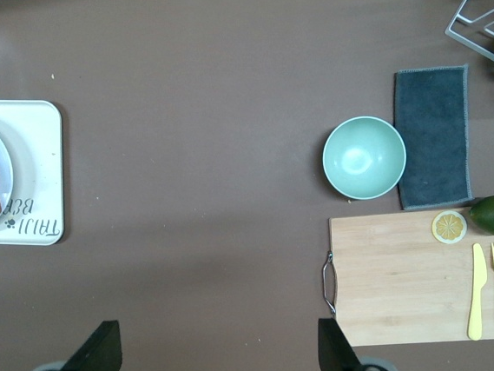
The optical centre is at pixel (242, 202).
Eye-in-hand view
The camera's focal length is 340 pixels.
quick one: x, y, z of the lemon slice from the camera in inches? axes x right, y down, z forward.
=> 14.2, 1.7, 22.8
